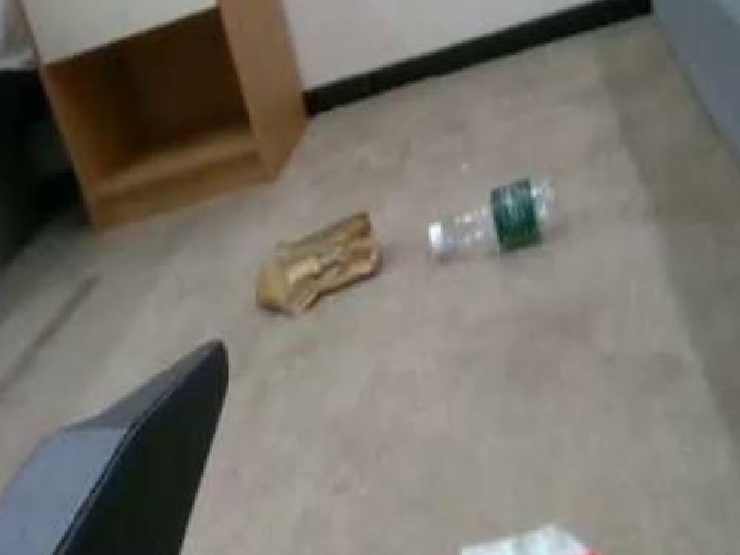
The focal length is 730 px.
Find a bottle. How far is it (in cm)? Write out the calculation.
Pixel: (514, 221)
Edges: (429, 244), (554, 202)
Size in the image = sqrt((554 - 429)^2 + (244 - 202)^2) = 132 px
Real size: about 17.3 cm
Depth = focal length * real size / size in the image = 730 * 17.3 / 132 = 95.7 cm
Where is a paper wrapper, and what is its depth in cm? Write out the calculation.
Pixel: (341, 255)
Edges: (256, 295), (374, 236)
Size in the image = sqrt((374 - 256)^2 + (295 - 236)^2) = 132 px
Real size: about 17.7 cm
Depth = focal length * real size / size in the image = 730 * 17.7 / 132 = 97.9 cm
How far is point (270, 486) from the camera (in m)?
0.739
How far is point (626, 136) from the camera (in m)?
1.165
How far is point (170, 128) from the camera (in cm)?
167.9
